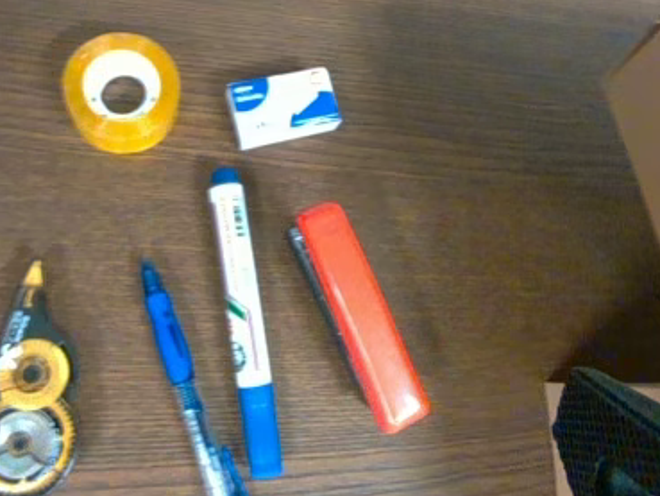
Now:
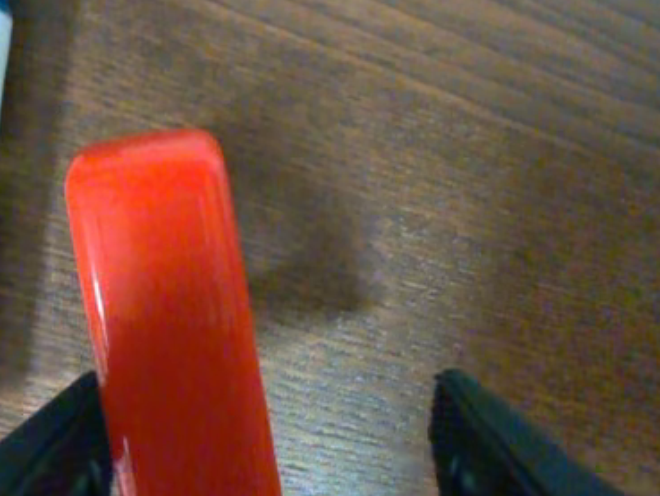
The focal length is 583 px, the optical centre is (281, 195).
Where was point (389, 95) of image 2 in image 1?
[372, 179]
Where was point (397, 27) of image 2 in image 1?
[367, 154]
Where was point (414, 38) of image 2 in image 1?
[374, 156]
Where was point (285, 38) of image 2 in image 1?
[329, 169]
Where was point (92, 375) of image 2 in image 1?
[309, 291]
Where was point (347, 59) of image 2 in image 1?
[353, 170]
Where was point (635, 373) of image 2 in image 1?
[501, 259]
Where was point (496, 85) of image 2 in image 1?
[410, 164]
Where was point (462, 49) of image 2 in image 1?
[393, 155]
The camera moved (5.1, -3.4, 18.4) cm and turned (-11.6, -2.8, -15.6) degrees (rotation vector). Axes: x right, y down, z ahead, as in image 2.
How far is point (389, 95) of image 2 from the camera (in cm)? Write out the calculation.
In image 1: (372, 179)
Lens distortion: small
With the camera's turn undone = (372, 179) rotated by (11.6, 2.8, 15.6) degrees = (421, 90)
Parallax in x = 421 − 389 = 32 px
Pixels from centre = 421 − 281 = 140 px
Depth = (focal length × move right − pixels from centre × move ahead) / parallax = (583 × 5.1 − 140 × 18.4) / 32 = (2973.3 − 2576) / 32 = 397.3 / 32 = 12.4 cm
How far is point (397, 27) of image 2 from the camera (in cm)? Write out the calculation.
In image 1: (367, 154)
Lens distortion: small
With the camera's turn undone = (367, 154) rotated by (11.6, 2.8, 15.6) degrees = (424, 63)
Parallax in y = 63 − 27 = 36 px
Pixels from centre = 63 − 195 = -132 px
Depth = (focal length × move down − pixels from centre × move ahead) / parallax = (583 × (-3.4) − (-132) × 18.4) / 36 = (-1982.2 − (-2428.8)) / 36 = 446.6 / 36 = 12.4 cm
